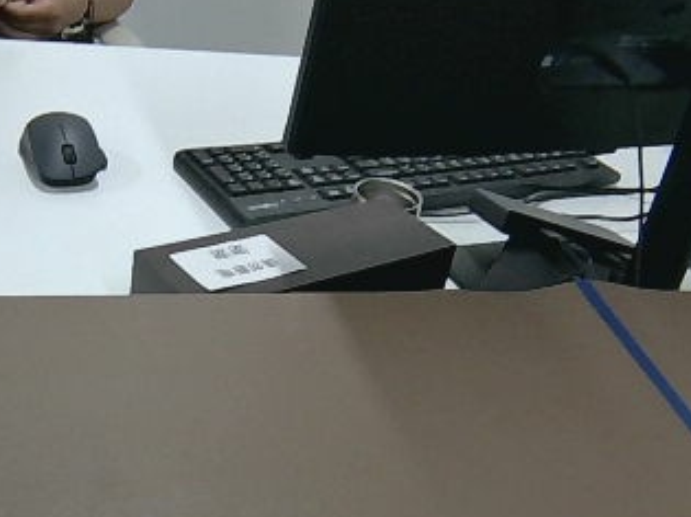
Seen from the camera, of the spot at pixel (183, 154) and the spot at pixel (358, 272) the further one is the spot at pixel (183, 154).
Looking at the spot at pixel (202, 248) and the spot at pixel (191, 119), the camera sits closer to the spot at pixel (202, 248).
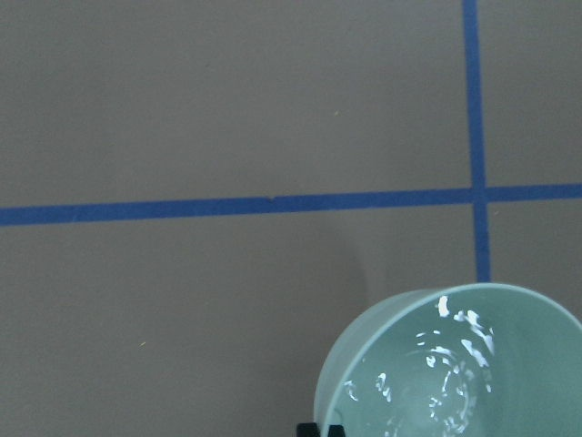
Seen from the camera, of the spot at pixel (537, 399) and the spot at pixel (304, 55) the further one is the spot at pixel (304, 55).
